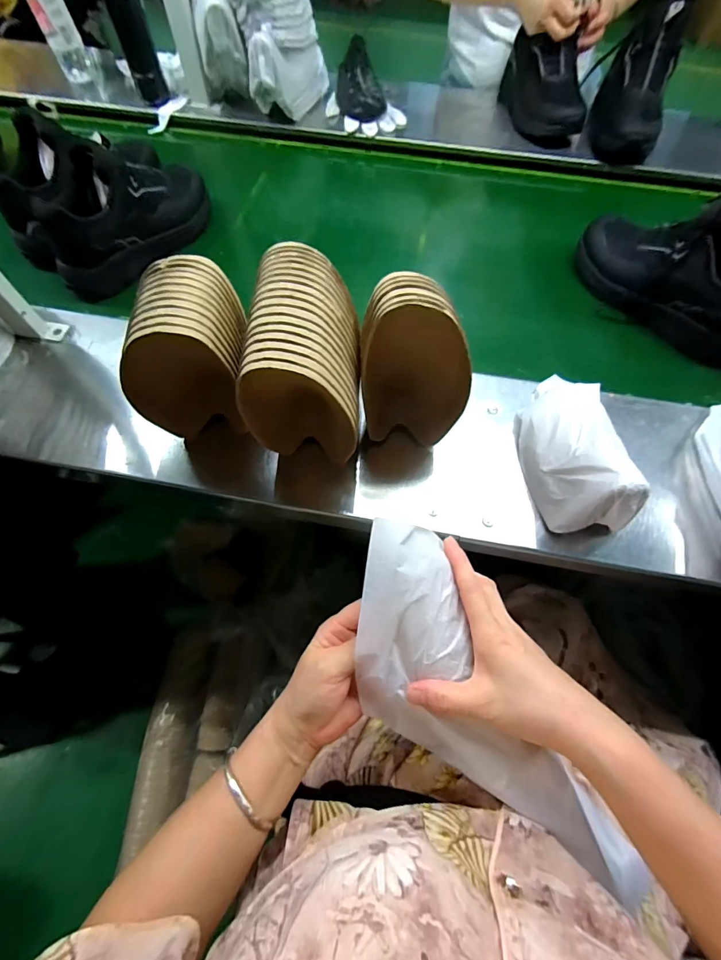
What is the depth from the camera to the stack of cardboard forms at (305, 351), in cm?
40.8
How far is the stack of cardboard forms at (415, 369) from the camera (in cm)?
40.9
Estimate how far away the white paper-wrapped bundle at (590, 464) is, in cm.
44.1
